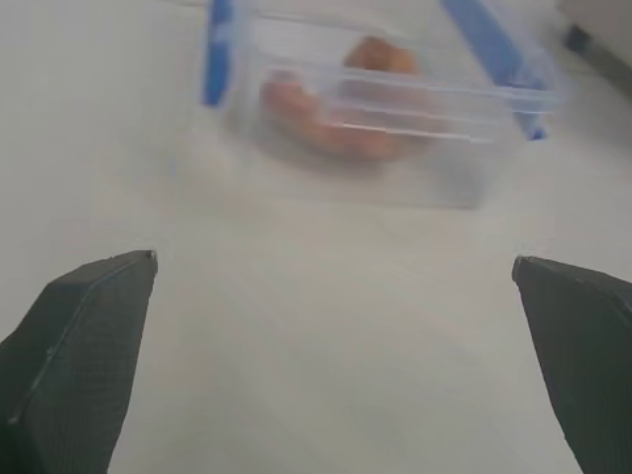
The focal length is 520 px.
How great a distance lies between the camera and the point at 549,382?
8.8 cm

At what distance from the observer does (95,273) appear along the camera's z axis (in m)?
0.078

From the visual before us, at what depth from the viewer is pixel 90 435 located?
0.068 m

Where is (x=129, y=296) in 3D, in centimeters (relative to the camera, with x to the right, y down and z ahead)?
(-3.2, 1.0, 8.7)

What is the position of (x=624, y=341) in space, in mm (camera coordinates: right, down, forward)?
(41, 14, 70)

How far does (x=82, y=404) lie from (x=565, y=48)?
42.7 cm

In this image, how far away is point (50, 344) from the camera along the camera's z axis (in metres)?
0.062

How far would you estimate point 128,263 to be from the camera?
0.088 metres

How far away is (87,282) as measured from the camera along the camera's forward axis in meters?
0.073

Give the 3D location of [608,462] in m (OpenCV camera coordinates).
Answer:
(0.040, 0.031, 0.071)

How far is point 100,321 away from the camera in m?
0.073

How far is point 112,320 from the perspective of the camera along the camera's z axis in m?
0.078

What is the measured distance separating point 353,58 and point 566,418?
0.235 meters

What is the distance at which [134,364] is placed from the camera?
0.088 meters
